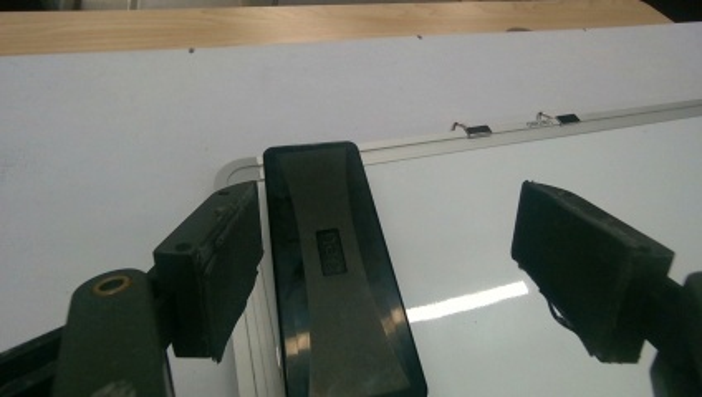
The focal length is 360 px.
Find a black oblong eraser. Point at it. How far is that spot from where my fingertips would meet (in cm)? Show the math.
Where the fingertips would meet: at (383, 205), depth: about 11.2 cm
Black oblong eraser: at (331, 273), depth: about 14.6 cm
Forward = object depth - fingertip depth = 14.6 - 11.2 = 3.4 cm
Right of the fingertips: about -1.8 cm
Down from the fingertips: about 2.8 cm
Distance = sqrt(forward^2 + right^2 + down^2) = sqrt(3.4^2 + (-1.8)^2 + 2.8^2) = 4.8 cm
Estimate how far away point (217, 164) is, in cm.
21.8
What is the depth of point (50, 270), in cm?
16.8
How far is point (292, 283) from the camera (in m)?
0.142
